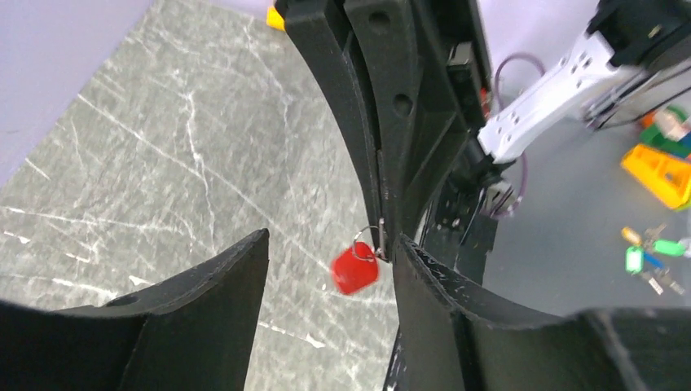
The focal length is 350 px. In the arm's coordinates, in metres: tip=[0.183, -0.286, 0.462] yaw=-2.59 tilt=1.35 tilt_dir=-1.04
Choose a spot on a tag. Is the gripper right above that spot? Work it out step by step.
Tag: at (354, 270)
Where the gripper would land: (313, 336)
Offset right in the image: about 0.015 m
Offset up in the image: about -0.002 m
Image right, in the arm's axes = (cos(yaw), sin(yaw)) = (cos(-2.59), sin(-2.59)) = (-0.852, -0.524)
Image up, in the arm's axes = (-sin(yaw), cos(yaw)) = (0.524, -0.852)
Move = offset right * image right + offset up * image up = 0.015 * (-0.852, -0.524) + (-0.002) * (0.524, -0.852) = (-0.014, -0.006) m
New position = tip + move = (0.183, -0.286) + (-0.014, -0.006) = (0.169, -0.292) m
Distance to move = sqrt((-0.014)^2 + (-0.006)^2) = 0.015 m
Lined up (within 0.02 m)? 0.015 < 0.02, so yes
